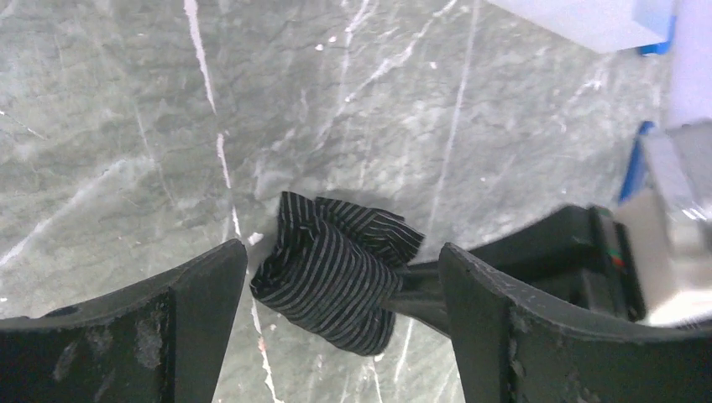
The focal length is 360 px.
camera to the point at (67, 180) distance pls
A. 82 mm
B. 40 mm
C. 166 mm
C. 166 mm
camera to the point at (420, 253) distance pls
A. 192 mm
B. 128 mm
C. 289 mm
C. 289 mm
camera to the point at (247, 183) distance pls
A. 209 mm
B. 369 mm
A. 209 mm
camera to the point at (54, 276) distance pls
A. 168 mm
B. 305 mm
A. 168 mm
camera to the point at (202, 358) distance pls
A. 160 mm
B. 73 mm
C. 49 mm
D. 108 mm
D. 108 mm
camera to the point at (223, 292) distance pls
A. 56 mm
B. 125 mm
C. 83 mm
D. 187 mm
B. 125 mm
